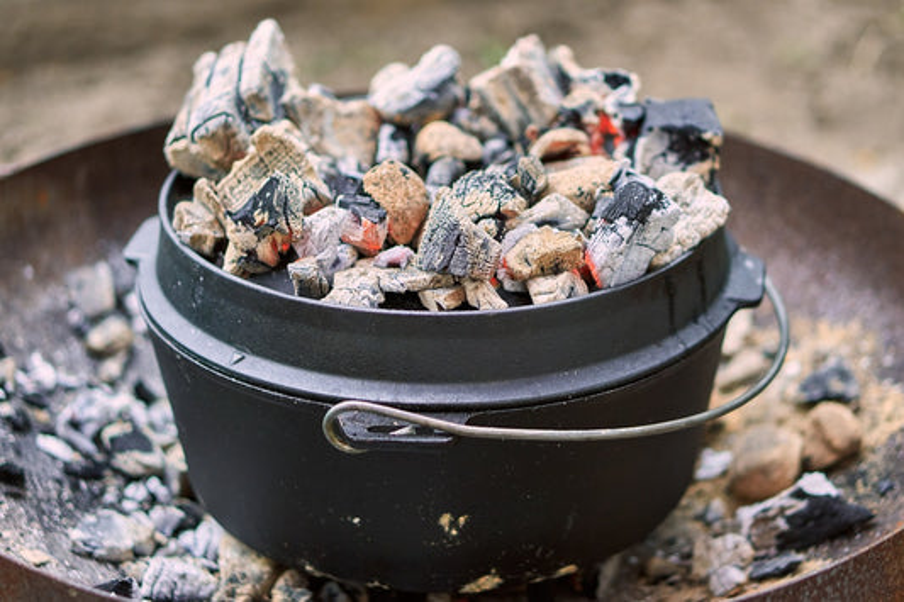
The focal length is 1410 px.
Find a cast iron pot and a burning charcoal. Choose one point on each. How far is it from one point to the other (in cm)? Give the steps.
Cast iron pot: pixel (441, 414), depth ~ 63.0 cm
Burning charcoal: pixel (268, 199), depth ~ 66.6 cm
Gap across the image ~ 12.8 cm
Depth gap = 66.6 - 63.0 = 3.6 cm
Straight-line distance = sqrt(gap across the image**2 + depth gap**2) = sqrt(12.8**2 + 3.6**2) = 13.3 cm
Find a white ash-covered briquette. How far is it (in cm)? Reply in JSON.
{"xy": [518, 89], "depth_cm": 77.0}
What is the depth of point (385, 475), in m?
0.652
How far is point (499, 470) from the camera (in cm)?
65.2
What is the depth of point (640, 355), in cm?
66.2
